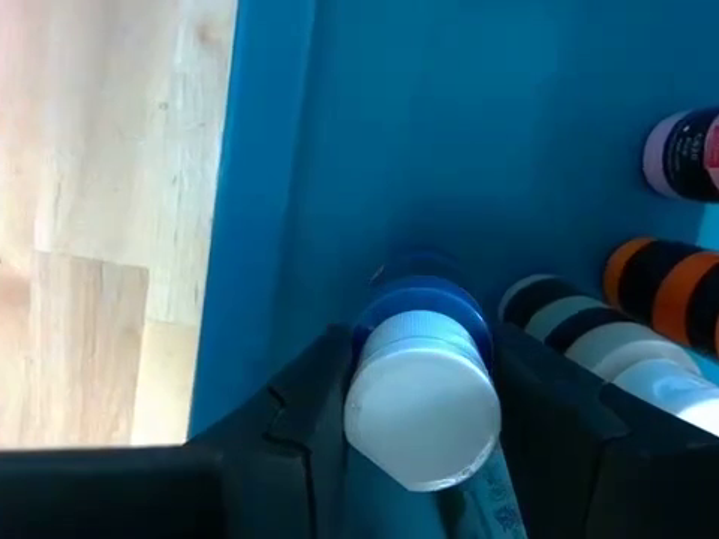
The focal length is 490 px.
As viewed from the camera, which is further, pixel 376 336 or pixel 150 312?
pixel 150 312

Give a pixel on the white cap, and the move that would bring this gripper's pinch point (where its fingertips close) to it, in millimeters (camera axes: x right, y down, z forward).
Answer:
(423, 412), offset (-5, 6, -27)

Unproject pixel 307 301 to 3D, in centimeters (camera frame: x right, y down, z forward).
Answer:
(-2.0, 1.3, 19.5)

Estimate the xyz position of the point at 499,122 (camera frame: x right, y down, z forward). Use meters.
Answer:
(0.053, -0.056, 0.182)

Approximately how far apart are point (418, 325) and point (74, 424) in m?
0.178

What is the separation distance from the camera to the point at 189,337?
7.74 inches

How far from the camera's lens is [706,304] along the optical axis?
0.137 meters

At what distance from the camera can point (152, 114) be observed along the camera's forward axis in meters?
0.181

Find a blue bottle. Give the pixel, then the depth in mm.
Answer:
[423, 306], 100 mm

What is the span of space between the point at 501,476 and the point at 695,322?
7.4 centimetres

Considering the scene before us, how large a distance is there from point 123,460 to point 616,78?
203 millimetres

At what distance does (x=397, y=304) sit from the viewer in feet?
0.331

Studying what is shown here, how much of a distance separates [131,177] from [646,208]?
200mm

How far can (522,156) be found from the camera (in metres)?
0.184

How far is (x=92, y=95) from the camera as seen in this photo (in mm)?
180

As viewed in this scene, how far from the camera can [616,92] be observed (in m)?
0.179

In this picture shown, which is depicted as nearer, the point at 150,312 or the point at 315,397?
the point at 315,397

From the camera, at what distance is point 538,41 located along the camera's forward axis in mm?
176
